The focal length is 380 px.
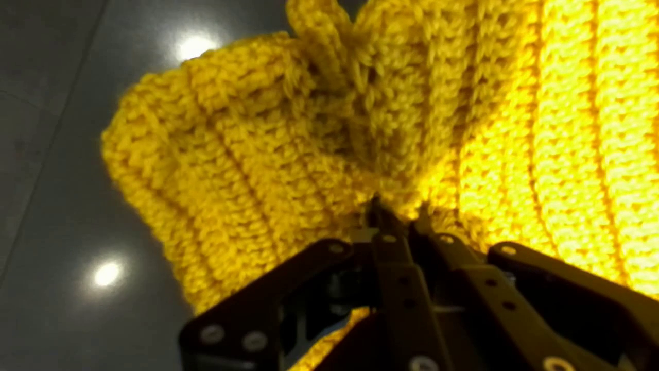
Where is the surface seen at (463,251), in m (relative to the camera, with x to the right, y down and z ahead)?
(0.043, 0.021, 0.122)

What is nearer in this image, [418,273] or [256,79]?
[418,273]

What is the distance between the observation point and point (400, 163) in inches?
5.63

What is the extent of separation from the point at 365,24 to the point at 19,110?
0.486ft

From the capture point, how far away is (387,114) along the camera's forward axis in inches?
5.32

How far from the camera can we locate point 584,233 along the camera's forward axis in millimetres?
166

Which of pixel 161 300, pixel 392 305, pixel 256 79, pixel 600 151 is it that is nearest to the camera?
pixel 392 305

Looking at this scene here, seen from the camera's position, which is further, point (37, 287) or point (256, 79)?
point (37, 287)

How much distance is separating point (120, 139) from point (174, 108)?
0.023 meters

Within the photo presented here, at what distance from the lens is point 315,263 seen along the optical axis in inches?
4.42

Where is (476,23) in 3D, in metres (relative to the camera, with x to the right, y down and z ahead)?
(0.050, -0.056, 0.130)

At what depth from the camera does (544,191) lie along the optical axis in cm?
16.2

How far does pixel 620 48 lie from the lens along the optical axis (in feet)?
0.479

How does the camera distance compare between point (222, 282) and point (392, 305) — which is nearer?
point (392, 305)

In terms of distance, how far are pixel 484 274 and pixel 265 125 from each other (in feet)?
0.302

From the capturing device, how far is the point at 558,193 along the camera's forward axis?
16.2 cm

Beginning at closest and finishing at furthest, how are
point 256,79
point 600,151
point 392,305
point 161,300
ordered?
1. point 392,305
2. point 256,79
3. point 600,151
4. point 161,300

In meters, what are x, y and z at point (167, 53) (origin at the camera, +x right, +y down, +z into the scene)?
(-0.067, -0.054, 0.155)

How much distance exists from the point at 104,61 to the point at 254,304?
12.5 cm

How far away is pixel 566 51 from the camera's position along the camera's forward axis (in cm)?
14.6

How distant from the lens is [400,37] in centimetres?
12.6

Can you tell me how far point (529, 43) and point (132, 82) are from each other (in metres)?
0.159

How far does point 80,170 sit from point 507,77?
182 millimetres
